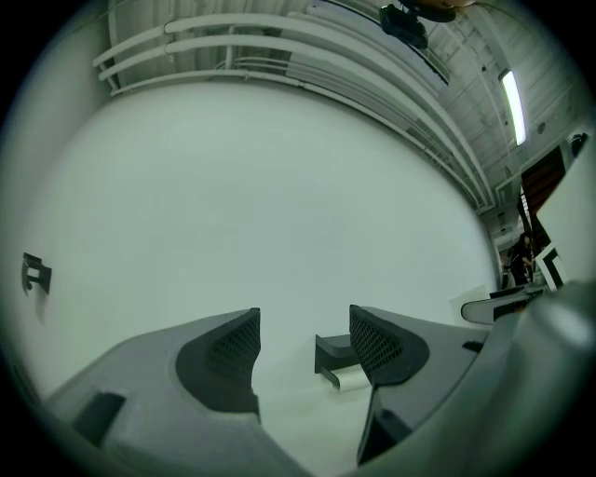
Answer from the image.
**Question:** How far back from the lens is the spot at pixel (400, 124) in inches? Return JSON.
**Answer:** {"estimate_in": 37.5}

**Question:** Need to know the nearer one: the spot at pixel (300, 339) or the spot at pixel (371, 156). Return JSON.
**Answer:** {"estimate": "spot at pixel (300, 339)"}

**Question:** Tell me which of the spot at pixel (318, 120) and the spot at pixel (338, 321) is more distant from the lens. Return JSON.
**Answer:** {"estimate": "spot at pixel (318, 120)"}

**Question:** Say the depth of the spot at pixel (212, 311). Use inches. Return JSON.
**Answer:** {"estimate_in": 10.0}

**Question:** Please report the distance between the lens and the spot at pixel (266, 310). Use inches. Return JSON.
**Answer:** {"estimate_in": 11.2}

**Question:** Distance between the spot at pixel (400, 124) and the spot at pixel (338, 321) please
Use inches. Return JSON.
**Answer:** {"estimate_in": 66.6}

